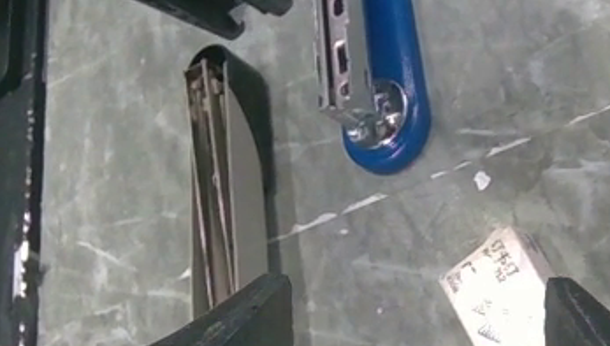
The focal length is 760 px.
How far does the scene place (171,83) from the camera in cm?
39.8

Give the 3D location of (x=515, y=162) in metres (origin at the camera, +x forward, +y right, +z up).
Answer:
(0.260, 0.074, 0.004)

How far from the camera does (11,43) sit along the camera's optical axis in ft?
1.61

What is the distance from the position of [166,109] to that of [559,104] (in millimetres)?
209

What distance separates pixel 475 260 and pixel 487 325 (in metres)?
0.02

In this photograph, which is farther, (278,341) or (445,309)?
(445,309)

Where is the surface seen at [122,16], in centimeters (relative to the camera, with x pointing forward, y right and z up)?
(44.4, -9.7, 8.5)

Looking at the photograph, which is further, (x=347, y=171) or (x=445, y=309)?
(x=347, y=171)

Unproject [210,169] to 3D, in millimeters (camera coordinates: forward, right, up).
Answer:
(322, -37, 1)

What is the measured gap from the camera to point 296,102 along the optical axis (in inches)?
13.30

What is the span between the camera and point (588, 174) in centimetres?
24.1

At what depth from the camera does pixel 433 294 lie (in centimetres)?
26.7

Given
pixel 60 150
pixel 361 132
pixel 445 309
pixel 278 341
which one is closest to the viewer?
pixel 278 341

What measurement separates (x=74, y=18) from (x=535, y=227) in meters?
0.33

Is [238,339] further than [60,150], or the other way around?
[60,150]

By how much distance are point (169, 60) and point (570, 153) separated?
0.23m

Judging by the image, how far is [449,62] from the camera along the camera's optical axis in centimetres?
29.1

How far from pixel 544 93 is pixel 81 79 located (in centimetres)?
28.1

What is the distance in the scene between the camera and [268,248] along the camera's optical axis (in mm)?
324

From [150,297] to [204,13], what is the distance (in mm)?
166

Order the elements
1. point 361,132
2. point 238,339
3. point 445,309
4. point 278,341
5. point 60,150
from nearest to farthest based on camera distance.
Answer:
point 238,339, point 278,341, point 445,309, point 361,132, point 60,150

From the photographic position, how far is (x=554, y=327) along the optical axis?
126mm

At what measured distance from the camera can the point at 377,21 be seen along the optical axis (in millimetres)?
304
